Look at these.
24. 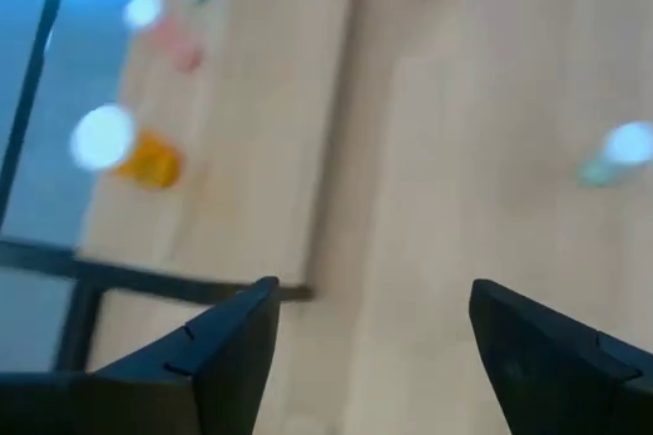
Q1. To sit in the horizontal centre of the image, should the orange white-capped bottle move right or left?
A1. Right.

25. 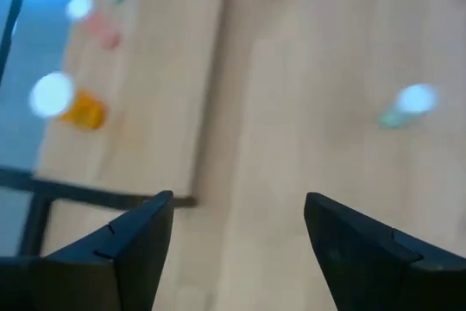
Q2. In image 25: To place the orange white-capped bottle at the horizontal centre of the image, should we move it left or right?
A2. Right.

